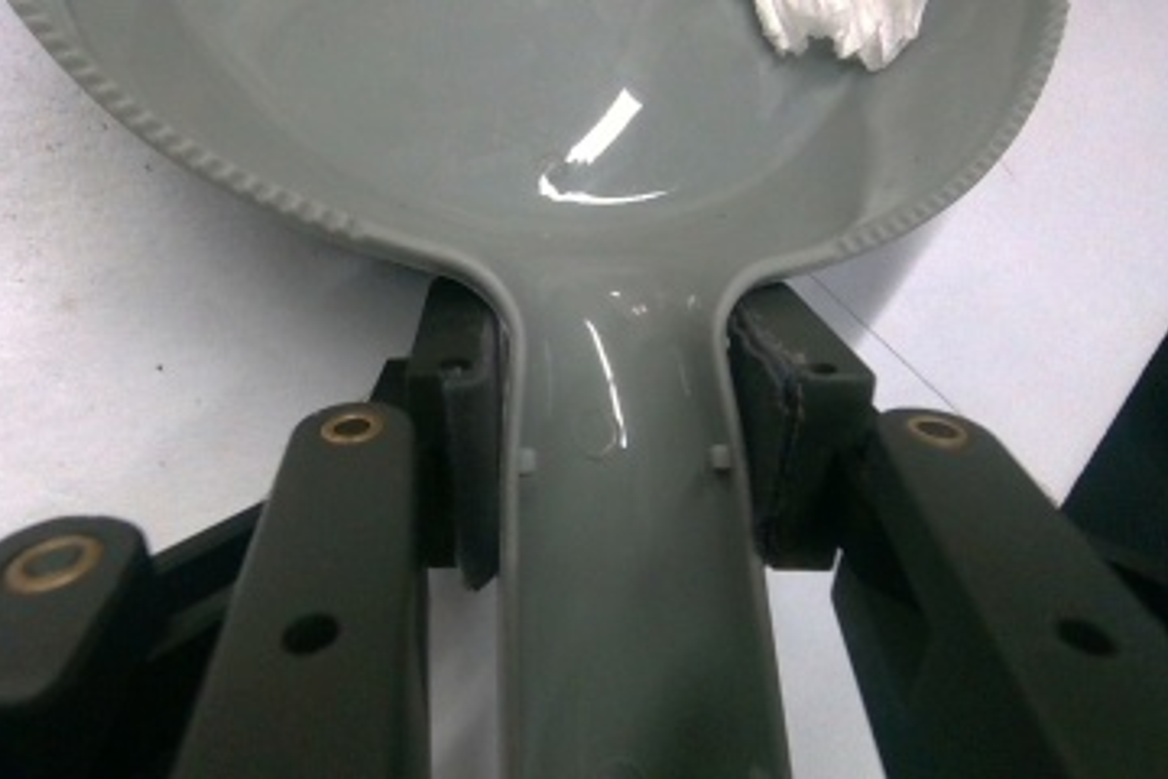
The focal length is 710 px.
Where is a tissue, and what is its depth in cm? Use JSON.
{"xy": [874, 40], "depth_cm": 12.8}
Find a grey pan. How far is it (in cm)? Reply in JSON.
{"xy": [575, 154], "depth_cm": 11.8}
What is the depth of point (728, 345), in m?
0.092
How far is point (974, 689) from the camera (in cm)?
5.4
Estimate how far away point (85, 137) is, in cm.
11.3
